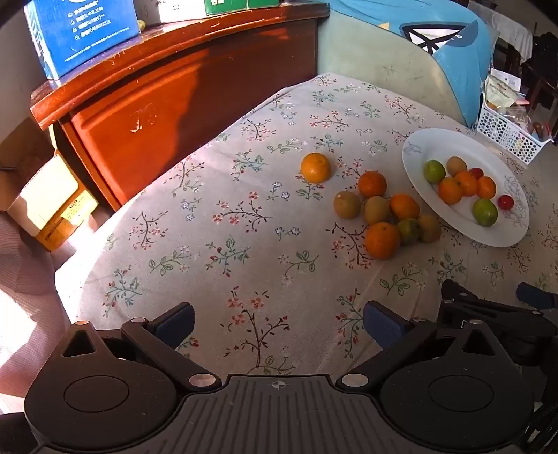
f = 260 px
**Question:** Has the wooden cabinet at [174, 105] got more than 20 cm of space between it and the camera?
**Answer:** yep

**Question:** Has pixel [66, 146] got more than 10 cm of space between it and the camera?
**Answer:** yep

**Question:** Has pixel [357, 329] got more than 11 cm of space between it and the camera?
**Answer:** yep

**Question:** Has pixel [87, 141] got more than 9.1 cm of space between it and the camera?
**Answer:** yep

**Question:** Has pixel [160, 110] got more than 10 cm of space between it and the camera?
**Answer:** yep

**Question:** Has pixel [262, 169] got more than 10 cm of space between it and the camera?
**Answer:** yep

